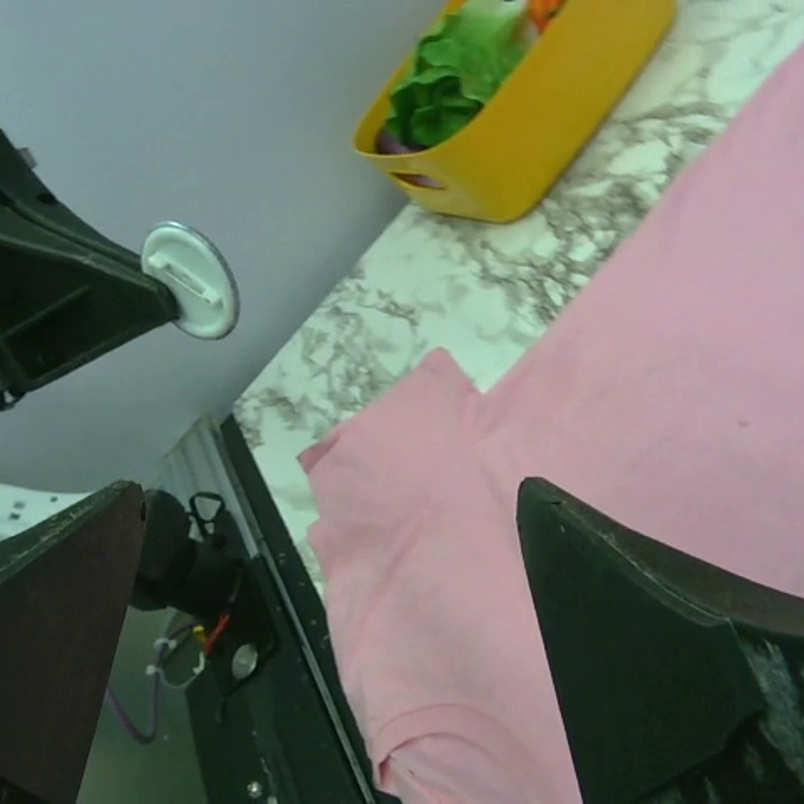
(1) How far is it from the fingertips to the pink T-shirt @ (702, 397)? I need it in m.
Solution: 0.341 meters.
